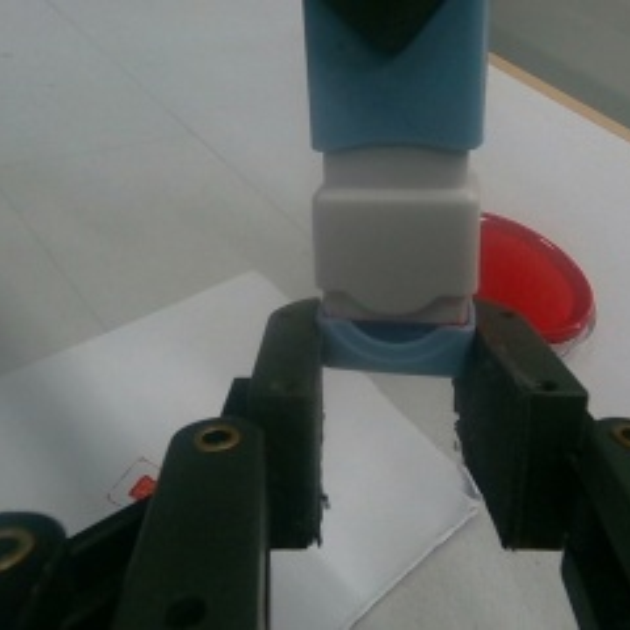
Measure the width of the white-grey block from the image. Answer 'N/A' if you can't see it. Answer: 2.3 cm
